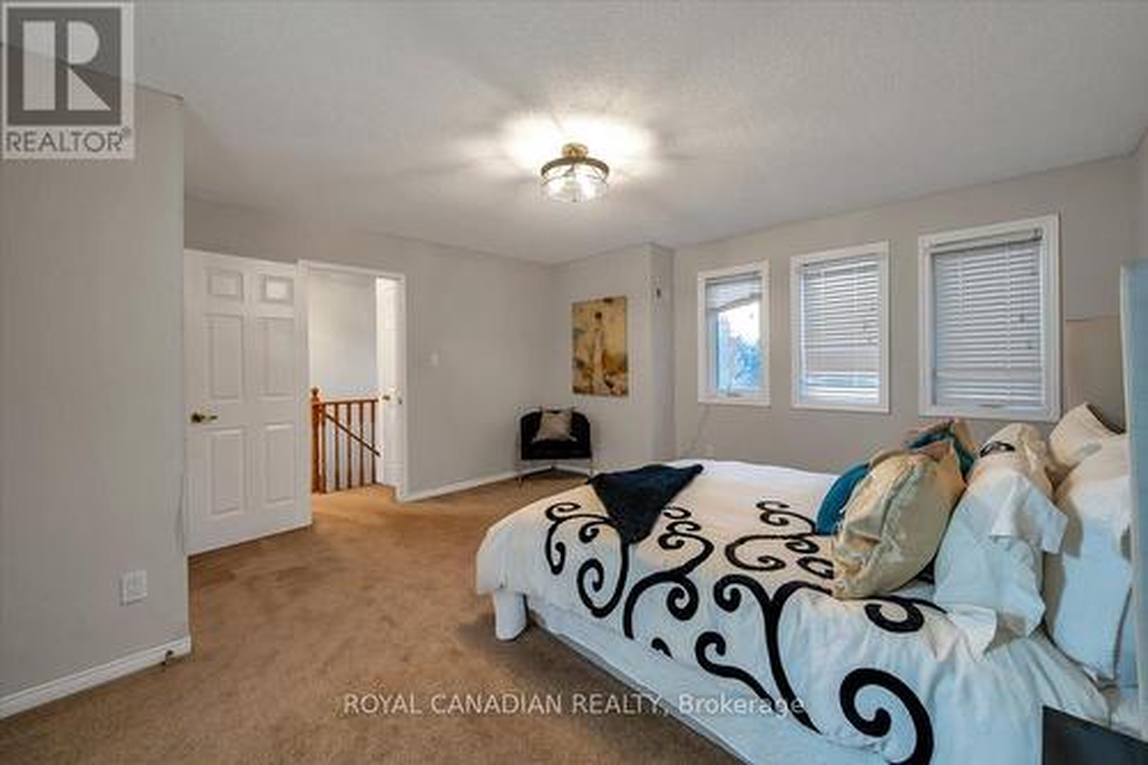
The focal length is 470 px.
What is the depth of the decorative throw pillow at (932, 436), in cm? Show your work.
Endpoints: (911, 436), (973, 465)
Real size ≈ 27.5 cm
Size in pixels = √((973 - 911)² + (465 - 436)²) = 68 px
Distance = focal length · real size / size in pixels = 470 · 27.5 / 68 = 190.1 cm
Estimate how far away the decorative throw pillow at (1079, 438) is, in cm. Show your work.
Endpoints: (1053, 462), (1107, 422)
Real size ≈ 25.8 cm
Size in pixels = √((1107 - 1053)² + (462 - 422)²) = 67 px
Distance = focal length · real size / size in pixels = 470 · 25.8 / 67 = 181.0 cm
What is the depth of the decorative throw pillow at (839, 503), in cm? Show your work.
Endpoints: (859, 463), (821, 535)
Real size ≈ 31.4 cm
Size in pixels = √((859 - 821)² + (535 - 463)²) = 81 px
Distance = focal length · real size / size in pixels = 470 · 31.4 / 81 = 182.2 cm
